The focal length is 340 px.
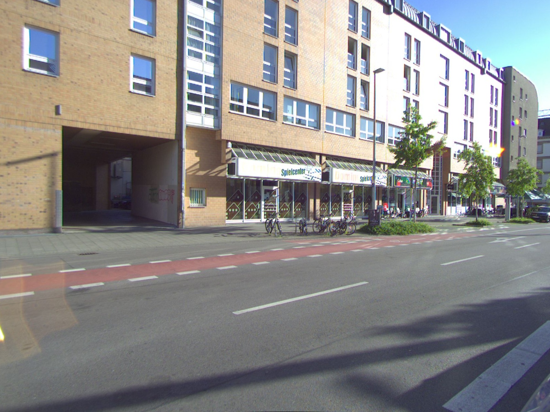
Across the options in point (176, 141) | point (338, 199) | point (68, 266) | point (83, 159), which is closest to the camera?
point (68, 266)

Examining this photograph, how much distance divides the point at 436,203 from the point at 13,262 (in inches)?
1497

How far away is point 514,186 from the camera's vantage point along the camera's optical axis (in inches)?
1254

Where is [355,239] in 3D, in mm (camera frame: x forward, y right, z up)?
(14526, 3488, -1400)

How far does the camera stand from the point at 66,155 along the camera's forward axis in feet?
87.9

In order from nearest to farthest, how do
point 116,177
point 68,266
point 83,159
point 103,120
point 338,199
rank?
point 68,266, point 103,120, point 338,199, point 83,159, point 116,177

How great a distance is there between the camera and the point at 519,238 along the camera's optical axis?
15.2 meters

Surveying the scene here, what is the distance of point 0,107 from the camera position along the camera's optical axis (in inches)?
521

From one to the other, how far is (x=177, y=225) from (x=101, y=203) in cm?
1663

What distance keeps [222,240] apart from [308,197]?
1159 cm

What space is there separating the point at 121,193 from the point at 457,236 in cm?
3302

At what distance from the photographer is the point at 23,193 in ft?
45.1

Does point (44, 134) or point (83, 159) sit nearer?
point (44, 134)

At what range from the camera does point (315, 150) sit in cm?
2335

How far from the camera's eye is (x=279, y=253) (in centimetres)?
1031

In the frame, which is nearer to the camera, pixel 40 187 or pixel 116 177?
pixel 40 187

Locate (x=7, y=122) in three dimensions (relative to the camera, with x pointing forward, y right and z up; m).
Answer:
(13.35, -10.13, 3.05)

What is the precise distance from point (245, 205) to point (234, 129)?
4517 millimetres

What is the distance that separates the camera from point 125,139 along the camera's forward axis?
1862 cm

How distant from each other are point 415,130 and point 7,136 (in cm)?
2033

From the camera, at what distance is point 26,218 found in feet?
45.4

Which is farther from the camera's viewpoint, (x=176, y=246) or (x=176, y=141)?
(x=176, y=141)

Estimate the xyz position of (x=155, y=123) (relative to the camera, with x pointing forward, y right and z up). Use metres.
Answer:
(16.76, -5.75, 3.83)
